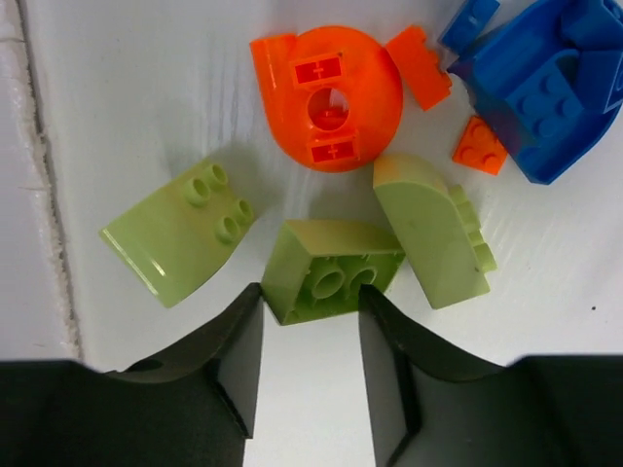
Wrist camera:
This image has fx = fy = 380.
- Does the surface at (x=282, y=278) appear closer to the camera than the surface at (x=87, y=217) in this picture?
- Yes
- What distance is the surface at (x=589, y=338) from the camera at (centimetres)? A rough figure will do. Say it as you would aloud.
- Sixteen centimetres
- is the surface at (x=275, y=58) closer than 20 centimetres to the camera
- Yes
- is the surface at (x=63, y=131) further away than 30 centimetres from cam
- No
- Now find how far the surface at (x=282, y=278) is from the surface at (x=63, y=131). (in centimetres) A rough figure will do. Say it as you would aloud.
- Eleven centimetres
- how far is it the surface at (x=275, y=58) to the surface at (x=589, y=338)
(in centimetres) A rough figure will do. Say it as you would aloud.
- Sixteen centimetres
- Can you measure the surface at (x=87, y=217) to the surface at (x=247, y=160) (centimetres)? A rough figure will do. Say it as you would aloud.
- Eight centimetres
